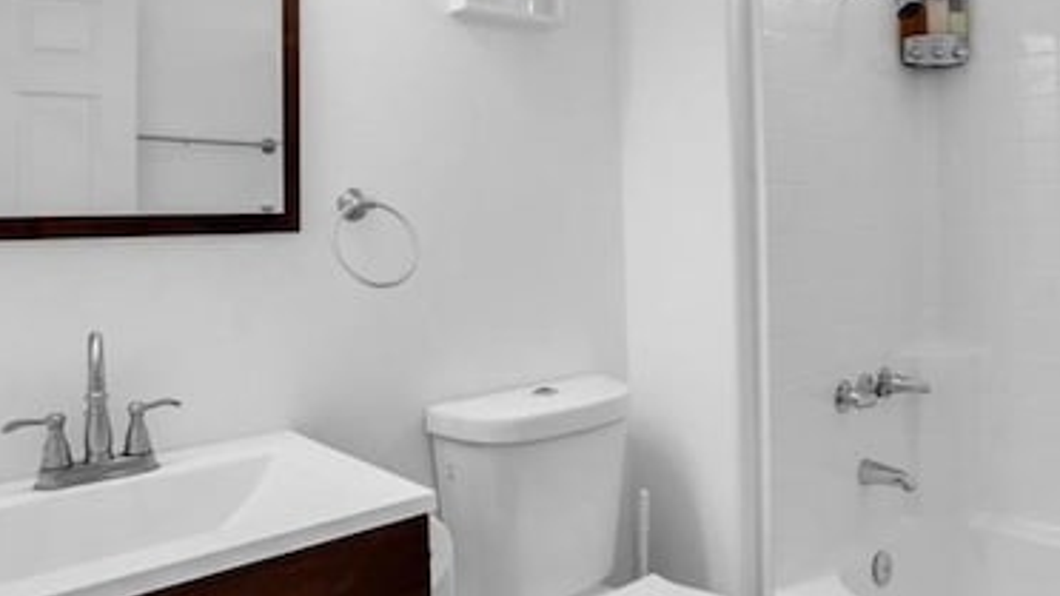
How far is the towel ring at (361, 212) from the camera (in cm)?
175.6
